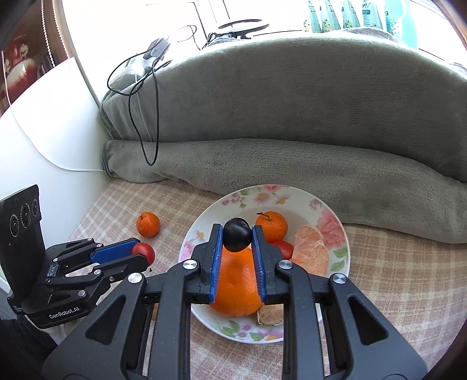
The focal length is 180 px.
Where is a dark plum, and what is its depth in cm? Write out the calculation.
Pixel: (237, 234)
Edge pixels: (237, 217), (237, 252)
Apparent size = 252 - 217 = 35 px
Physical size ≈ 2.4 cm
Depth = focal length × physical size / apparent size = 180 × 2.4 / 35 = 12.3 cm
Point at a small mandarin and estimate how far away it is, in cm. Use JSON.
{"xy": [273, 225], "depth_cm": 18.1}
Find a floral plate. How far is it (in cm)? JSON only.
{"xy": [204, 222], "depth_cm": 21.7}
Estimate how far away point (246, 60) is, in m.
0.159
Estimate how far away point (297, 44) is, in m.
0.124
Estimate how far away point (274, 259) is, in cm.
8.4
